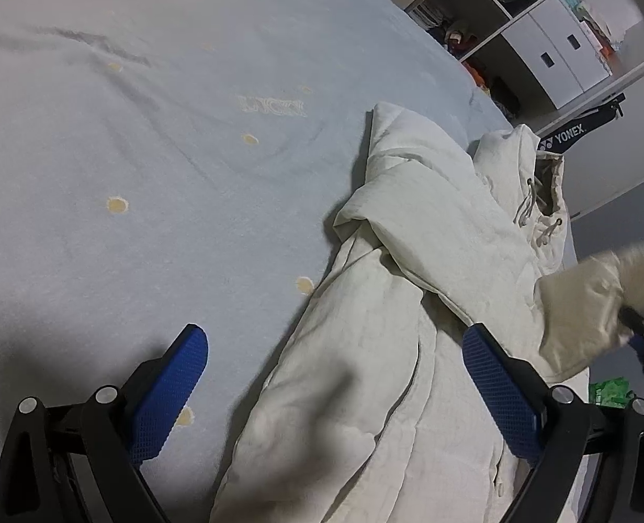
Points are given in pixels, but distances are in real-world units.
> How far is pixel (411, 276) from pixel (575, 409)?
It's about 16.5 centimetres.
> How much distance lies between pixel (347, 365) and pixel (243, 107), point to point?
~22.0 centimetres
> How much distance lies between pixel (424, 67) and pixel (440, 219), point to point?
It comes to 56.0 centimetres.
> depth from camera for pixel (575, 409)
About 5.5 centimetres.
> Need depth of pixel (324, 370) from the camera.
Estimated at 16.1 centimetres.
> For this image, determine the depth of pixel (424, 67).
Its depth is about 60.5 centimetres.
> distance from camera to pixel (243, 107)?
Roughly 24.8 centimetres from the viewpoint.
